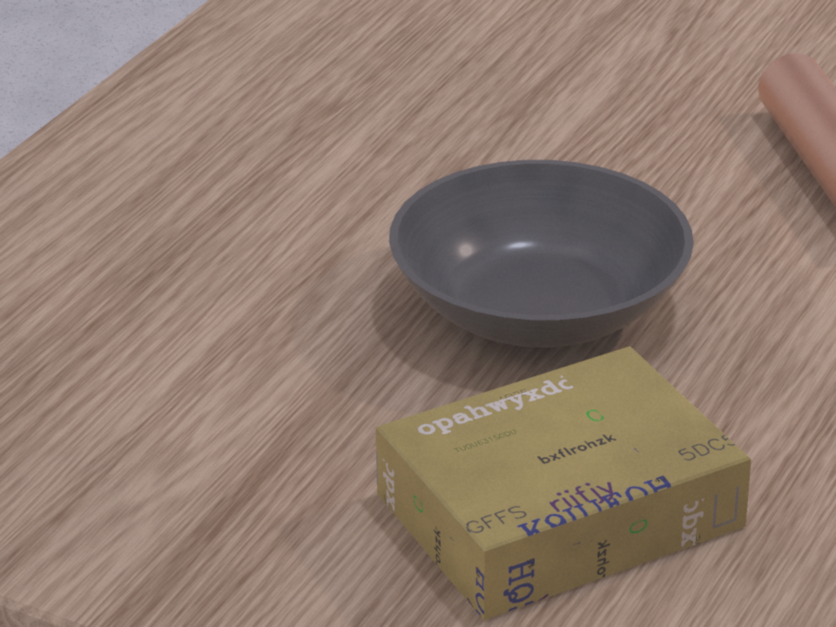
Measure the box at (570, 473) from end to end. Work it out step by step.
True size ≈ 10.0 cm
Edge pixels: (409, 531), (711, 423)
Size in pixels = sqrt((711 - 409)^2 + (531 - 423)^2) = 321 px
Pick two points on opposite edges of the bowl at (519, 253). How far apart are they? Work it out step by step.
True size ≈ 10.3 cm
Edge pixels: (392, 253), (691, 253)
Size in pixels = 691 - 392 = 299 px
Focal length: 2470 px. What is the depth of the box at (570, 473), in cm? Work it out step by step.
Distance = focal length * true size / size in pixels = 2470 * 10.0 / 321 = 76.9 cm
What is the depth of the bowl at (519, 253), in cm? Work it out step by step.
Distance = focal length * true size / size in pixels = 2470 * 10.3 / 299 = 85.1 cm
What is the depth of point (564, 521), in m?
0.73
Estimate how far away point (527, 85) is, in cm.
101.1
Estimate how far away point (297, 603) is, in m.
0.74
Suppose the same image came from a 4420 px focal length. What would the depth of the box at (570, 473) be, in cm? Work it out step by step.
Distance = focal length * true size / size in pixels = 4420 * 10.0 / 321 = 137.7 cm
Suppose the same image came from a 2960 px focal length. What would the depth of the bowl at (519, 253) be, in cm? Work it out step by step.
Distance = focal length * true size / size in pixels = 2960 * 10.3 / 299 = 102.0 cm
